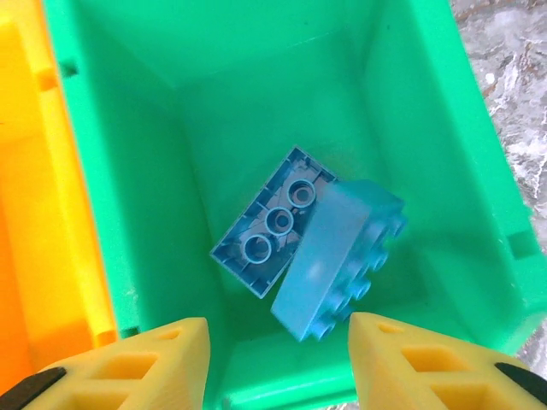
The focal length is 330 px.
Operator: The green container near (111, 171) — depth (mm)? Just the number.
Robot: 104
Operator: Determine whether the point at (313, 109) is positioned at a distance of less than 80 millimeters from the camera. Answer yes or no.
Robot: no
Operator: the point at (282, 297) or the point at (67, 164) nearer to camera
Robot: point at (67, 164)
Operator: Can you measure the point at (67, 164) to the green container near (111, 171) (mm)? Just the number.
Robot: 17
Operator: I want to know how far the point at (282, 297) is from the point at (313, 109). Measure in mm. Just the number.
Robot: 95
